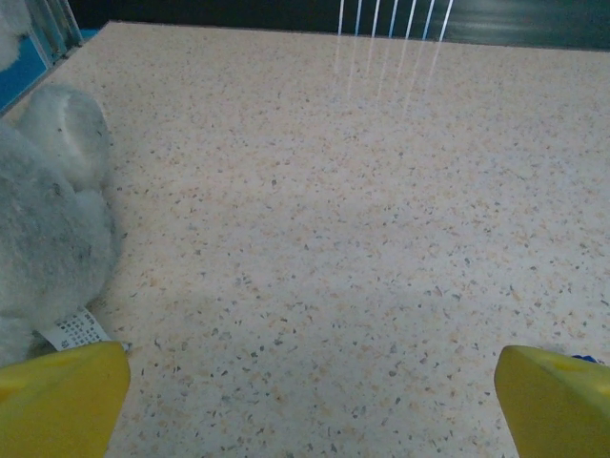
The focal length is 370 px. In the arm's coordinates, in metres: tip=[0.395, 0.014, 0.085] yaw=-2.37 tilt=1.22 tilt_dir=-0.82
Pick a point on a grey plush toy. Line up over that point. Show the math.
Grey plush toy: at (43, 239)
Where the gripper would land: (302, 438)
Offset right in the image ≈ -0.095 m
Offset up in the image ≈ 0.047 m
Image right, in the arm's axes = (cos(yaw), sin(yaw)) = (cos(-2.37), sin(-2.37)) = (-0.717, -0.697)
Image up, in the arm's axes = (-sin(yaw), cos(yaw)) = (0.697, -0.717)
Move = offset right × image right + offset up × image up = -0.095 × (-0.717, -0.697) + 0.047 × (0.697, -0.717) = (0.101, 0.033) m
Goal = tip + move = (0.395, 0.014) + (0.101, 0.033) = (0.496, 0.047) m
Distance to move = √(0.101² + 0.033²) = 0.106 m
Lined up before the move (within 0.02 m)? 0.106 ≥ 0.02, so no
